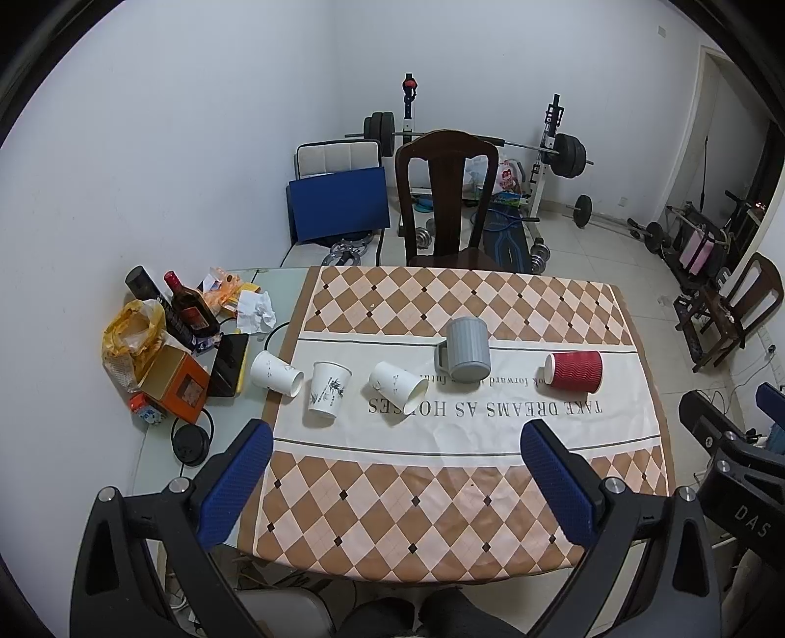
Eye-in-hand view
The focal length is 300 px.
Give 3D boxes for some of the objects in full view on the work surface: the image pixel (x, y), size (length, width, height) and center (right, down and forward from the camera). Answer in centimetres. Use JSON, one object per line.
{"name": "orange cardboard box", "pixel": [174, 380], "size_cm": [11.2, 9.3, 12.2], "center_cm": [-43.6, 13.6, 49.4]}
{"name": "white paper cup", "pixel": [404, 389], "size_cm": [8.8, 6.7, 6.9], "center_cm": [0.8, 11.9, 52.3]}
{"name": "red paper cup", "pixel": [576, 371], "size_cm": [10.9, 7.0, 8.1], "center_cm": [35.1, 10.8, 51.0]}
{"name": "white paper cup", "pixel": [330, 381], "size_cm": [8.7, 6.5, 6.7], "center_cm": [-10.8, 13.4, 51.7]}
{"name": "white paper cup", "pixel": [267, 370], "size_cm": [8.4, 5.9, 6.9], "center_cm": [-22.0, 11.0, 54.0]}
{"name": "gray mug", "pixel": [464, 355], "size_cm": [10.3, 8.7, 8.0], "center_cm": [13.1, 6.6, 55.4]}

